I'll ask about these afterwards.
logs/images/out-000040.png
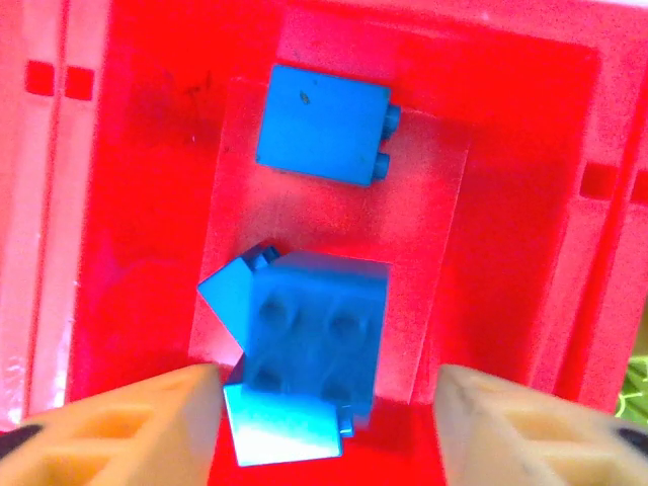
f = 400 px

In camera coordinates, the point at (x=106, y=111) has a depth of 9.0 centimetres.
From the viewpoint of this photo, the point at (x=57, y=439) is 6.0 centimetres away.
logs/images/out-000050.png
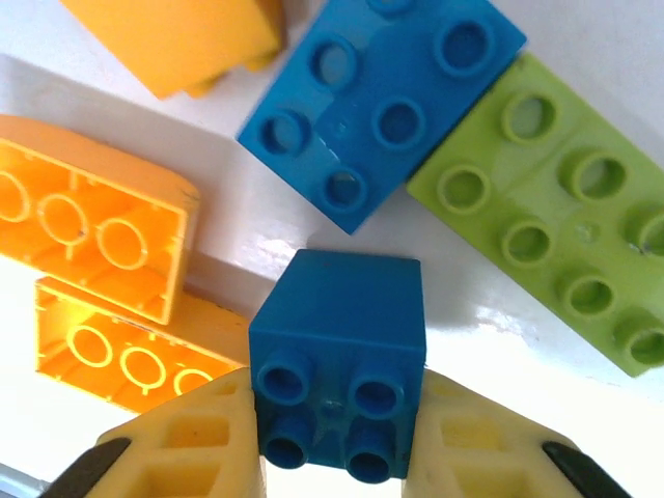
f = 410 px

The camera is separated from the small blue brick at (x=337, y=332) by 7.5 centimetres.
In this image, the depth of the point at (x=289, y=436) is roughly 7.9 centimetres.
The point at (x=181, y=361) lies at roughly 10.8 centimetres from the camera.
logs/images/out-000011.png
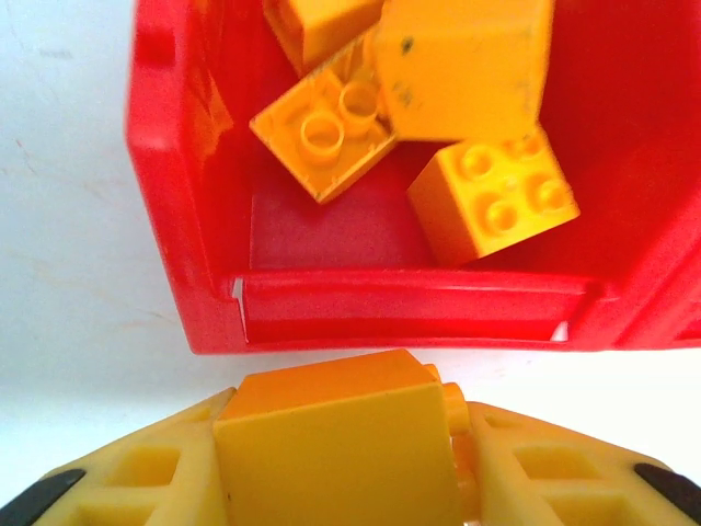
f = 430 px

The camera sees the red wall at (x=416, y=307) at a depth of 10.8 centimetres.
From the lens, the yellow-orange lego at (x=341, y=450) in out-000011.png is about 7.1 centimetres away.
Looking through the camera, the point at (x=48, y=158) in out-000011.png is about 14.6 centimetres away.
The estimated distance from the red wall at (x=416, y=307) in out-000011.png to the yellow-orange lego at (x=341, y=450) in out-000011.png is 4.5 centimetres.
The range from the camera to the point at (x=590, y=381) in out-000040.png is 8.8 centimetres.
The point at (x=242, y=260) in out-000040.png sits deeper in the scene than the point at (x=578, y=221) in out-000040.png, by 5.7 centimetres.
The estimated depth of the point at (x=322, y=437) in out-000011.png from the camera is 7.1 centimetres.
